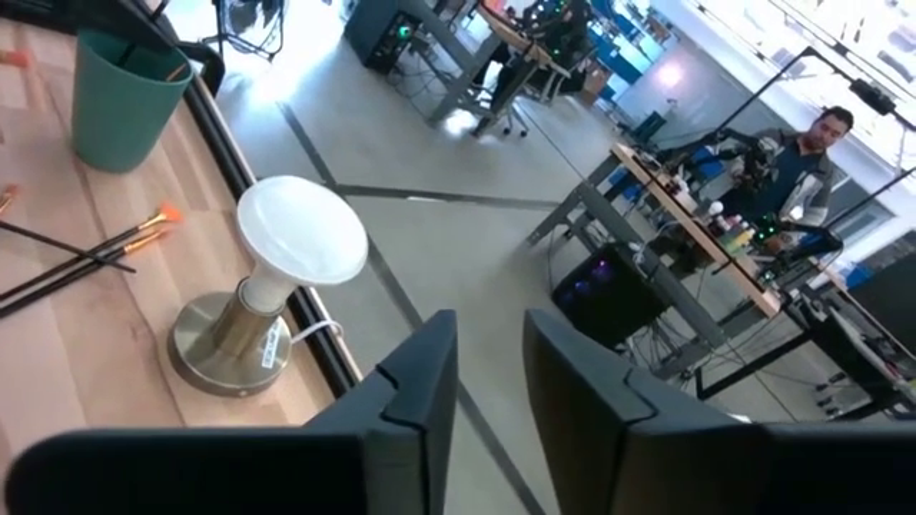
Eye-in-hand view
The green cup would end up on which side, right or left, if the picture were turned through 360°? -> Left
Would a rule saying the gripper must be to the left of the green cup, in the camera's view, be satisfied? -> No
